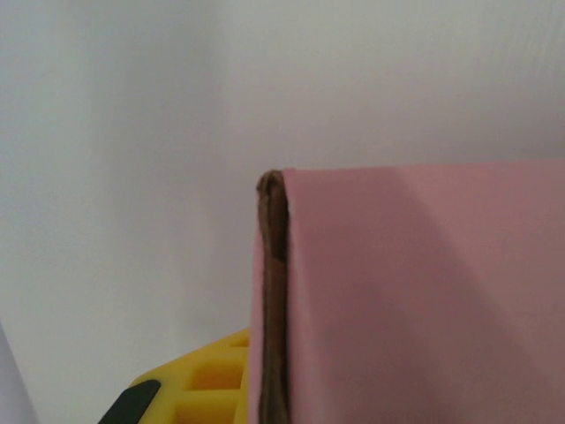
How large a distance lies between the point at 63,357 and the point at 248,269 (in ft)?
0.912

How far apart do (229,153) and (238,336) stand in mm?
142

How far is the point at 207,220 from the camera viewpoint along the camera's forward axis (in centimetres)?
23.2

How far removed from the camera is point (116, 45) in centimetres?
20.8

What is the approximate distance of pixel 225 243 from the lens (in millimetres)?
233

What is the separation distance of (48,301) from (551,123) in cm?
41.4

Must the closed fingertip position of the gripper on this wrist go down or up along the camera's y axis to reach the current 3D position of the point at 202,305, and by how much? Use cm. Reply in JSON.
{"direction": "down", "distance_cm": 3.6}

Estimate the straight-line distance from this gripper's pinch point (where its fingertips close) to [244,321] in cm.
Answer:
16.9

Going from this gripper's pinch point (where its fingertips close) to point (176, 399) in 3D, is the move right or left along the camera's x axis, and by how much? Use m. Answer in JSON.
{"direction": "left", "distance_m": 0.019}

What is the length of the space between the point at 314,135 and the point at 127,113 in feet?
0.411

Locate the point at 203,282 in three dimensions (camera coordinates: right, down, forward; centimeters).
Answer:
(-5.6, 5.1, 25.4)

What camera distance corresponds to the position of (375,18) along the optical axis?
0.155m

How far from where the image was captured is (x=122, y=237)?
10.53 inches

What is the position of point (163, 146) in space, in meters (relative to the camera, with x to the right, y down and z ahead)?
(-0.074, -0.042, 0.222)

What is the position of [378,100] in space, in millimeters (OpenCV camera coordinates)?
(48, -54, 167)

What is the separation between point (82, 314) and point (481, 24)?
370 millimetres

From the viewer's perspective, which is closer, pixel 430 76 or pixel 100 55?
pixel 430 76

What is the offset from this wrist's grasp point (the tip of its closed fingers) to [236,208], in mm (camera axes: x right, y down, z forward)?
(-29, -37, 127)

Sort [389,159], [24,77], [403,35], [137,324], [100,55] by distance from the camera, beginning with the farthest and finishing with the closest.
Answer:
1. [137,324]
2. [24,77]
3. [100,55]
4. [389,159]
5. [403,35]

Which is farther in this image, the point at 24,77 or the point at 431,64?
the point at 24,77

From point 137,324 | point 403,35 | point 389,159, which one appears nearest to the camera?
point 403,35

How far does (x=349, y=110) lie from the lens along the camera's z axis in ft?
0.571

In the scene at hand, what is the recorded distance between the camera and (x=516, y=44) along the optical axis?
141 mm

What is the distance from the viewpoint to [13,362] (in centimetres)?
41.7

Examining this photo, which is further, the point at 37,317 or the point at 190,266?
the point at 37,317

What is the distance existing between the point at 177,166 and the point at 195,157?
0.016m

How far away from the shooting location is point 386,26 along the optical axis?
155 mm
